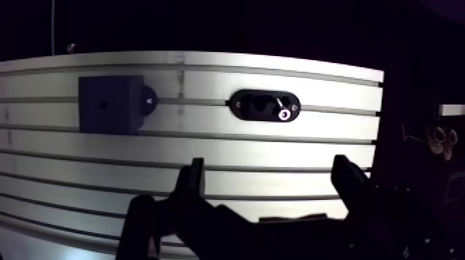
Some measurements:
(1) How much is the width of the black oval holder? Reply in plain English.
Solution: Maybe 4.5 cm.
(2) Figure out the length of the black oval holder. Reply in plain English.
Solution: It's about 10.9 cm long.
(3) Estimate how far the dark blue block at [107, 104] lies from the bolt at [283, 111] in the physical scene. Reply in plain English.
Solution: About 22.7 cm, straight-line.
